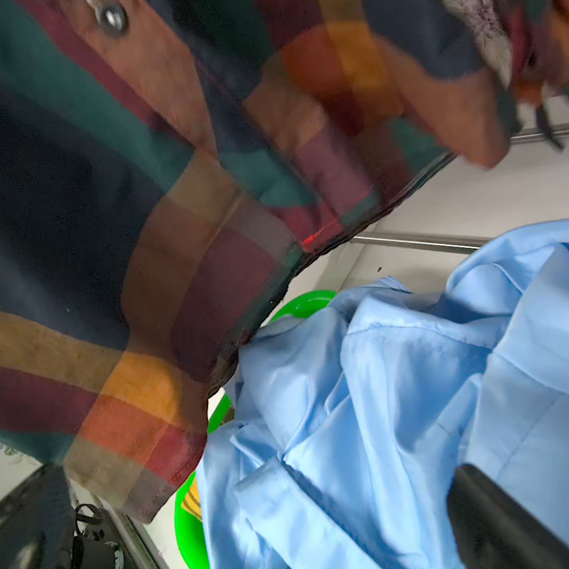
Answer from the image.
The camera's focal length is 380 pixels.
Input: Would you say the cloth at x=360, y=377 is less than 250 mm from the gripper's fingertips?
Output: yes
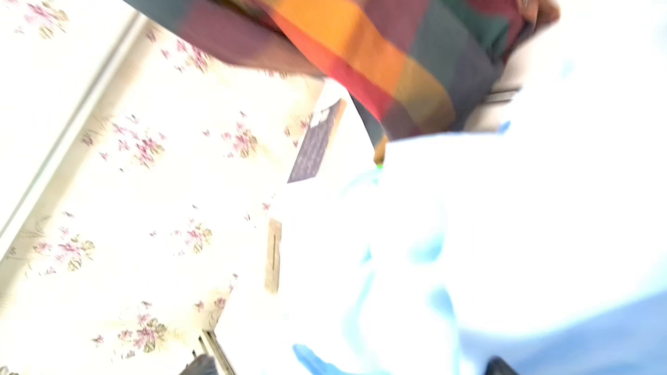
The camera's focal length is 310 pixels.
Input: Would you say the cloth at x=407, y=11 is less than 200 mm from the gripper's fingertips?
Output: no
